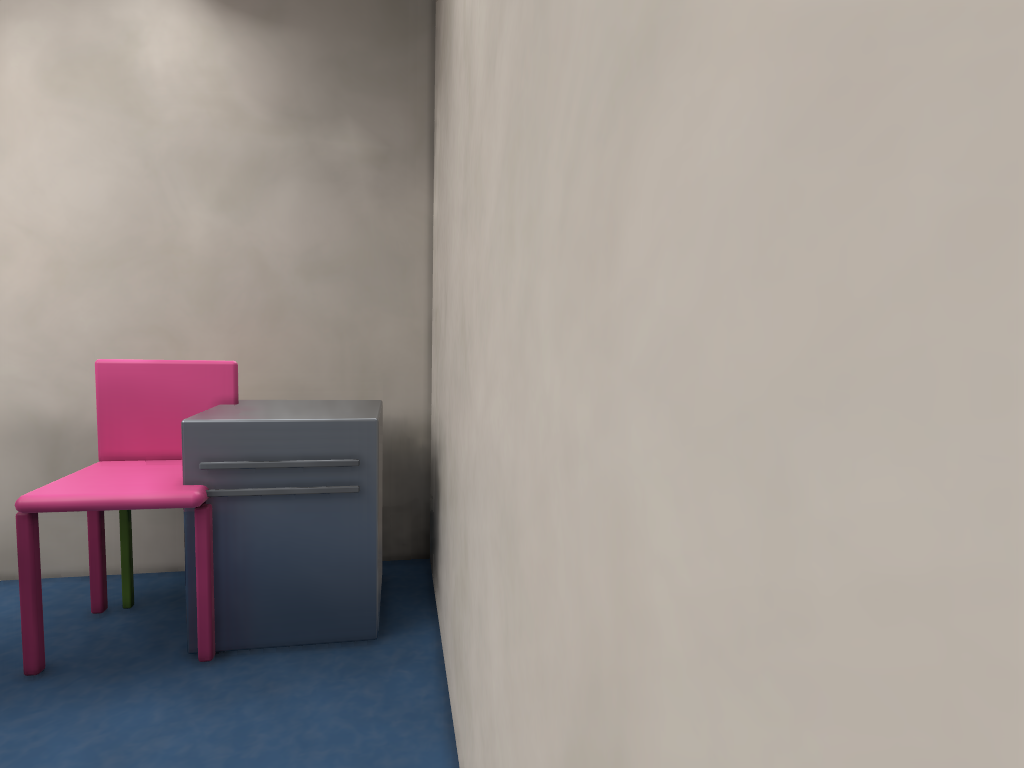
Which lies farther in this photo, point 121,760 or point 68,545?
point 68,545

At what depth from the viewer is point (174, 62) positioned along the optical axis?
2.15 meters

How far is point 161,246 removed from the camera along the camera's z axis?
219.7cm

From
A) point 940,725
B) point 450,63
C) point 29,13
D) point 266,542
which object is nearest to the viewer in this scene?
point 940,725

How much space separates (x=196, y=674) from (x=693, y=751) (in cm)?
177.3

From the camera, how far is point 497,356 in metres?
0.84

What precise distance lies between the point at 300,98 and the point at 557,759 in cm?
239.5

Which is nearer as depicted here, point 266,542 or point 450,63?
point 450,63

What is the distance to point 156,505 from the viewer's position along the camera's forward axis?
1597 mm

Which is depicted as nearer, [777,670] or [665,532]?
[777,670]

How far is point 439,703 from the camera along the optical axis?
152.5 cm

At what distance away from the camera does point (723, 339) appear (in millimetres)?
258

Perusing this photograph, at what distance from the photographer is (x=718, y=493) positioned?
26.1cm

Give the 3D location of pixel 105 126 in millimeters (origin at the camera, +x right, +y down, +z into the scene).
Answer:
(-1477, -936, 2127)

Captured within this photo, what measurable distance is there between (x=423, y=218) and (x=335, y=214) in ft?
1.12

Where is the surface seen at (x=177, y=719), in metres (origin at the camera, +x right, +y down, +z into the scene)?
(-0.823, 0.826, 1.441)

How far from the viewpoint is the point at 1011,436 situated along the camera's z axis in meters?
0.14

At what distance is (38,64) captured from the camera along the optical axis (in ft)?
6.79

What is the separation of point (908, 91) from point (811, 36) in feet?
0.18

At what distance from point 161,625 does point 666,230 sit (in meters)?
2.17

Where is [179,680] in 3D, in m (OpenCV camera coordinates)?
(-0.909, 0.810, 1.599)

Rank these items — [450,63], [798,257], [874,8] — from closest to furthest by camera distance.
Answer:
[874,8] → [798,257] → [450,63]

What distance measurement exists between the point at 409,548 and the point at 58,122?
2057 millimetres
